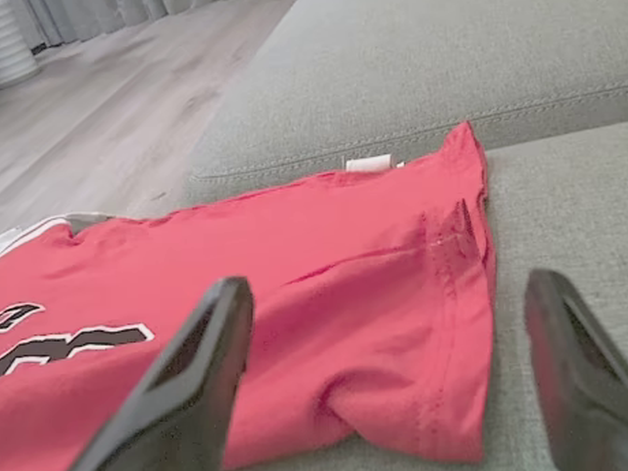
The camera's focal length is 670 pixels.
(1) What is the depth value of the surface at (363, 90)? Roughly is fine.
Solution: The camera is 58 centimeters from the surface at (363, 90).
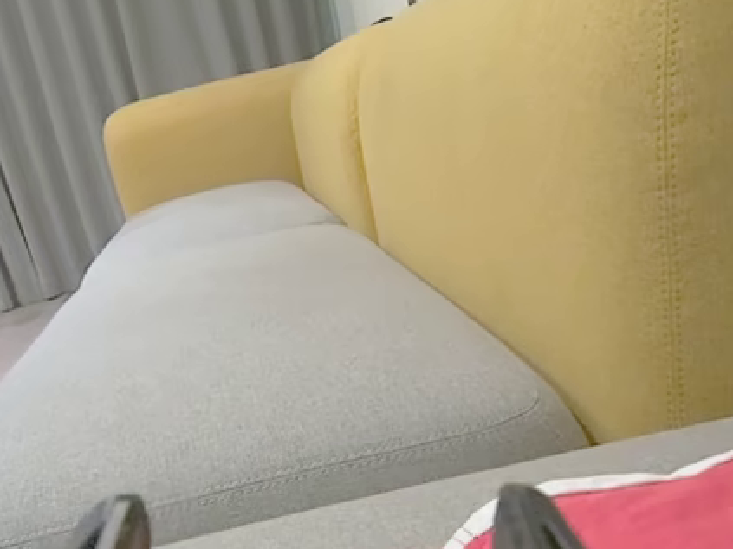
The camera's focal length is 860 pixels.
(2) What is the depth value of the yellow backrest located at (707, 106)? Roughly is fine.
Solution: The camera is 55 centimeters from the yellow backrest located at (707, 106).
